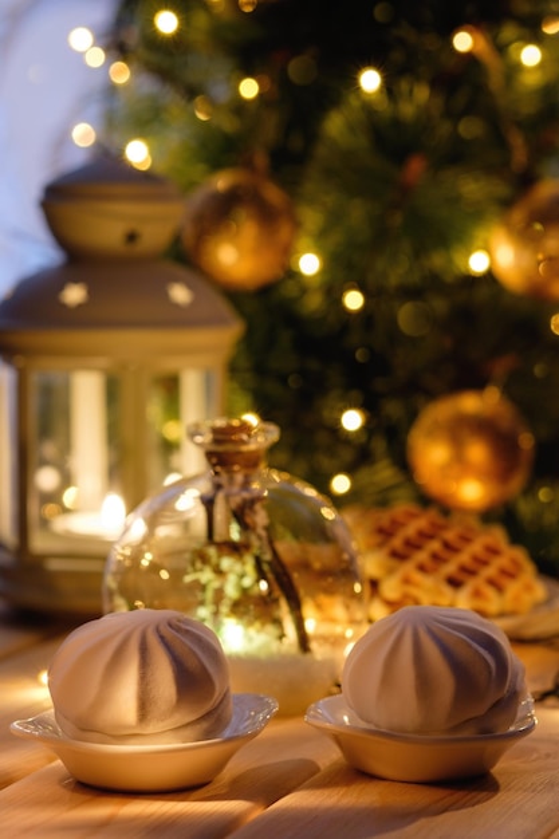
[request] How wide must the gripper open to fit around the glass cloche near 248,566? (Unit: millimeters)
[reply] 108 millimeters
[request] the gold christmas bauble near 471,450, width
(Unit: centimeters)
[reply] 7.1 centimeters
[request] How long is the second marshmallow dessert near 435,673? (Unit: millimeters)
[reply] 67 millimeters
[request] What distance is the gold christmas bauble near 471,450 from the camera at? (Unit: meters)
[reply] 1.380 meters
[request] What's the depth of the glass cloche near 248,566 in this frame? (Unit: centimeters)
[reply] 102.3 centimeters
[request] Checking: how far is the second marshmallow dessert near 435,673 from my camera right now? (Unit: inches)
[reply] 35.3 inches
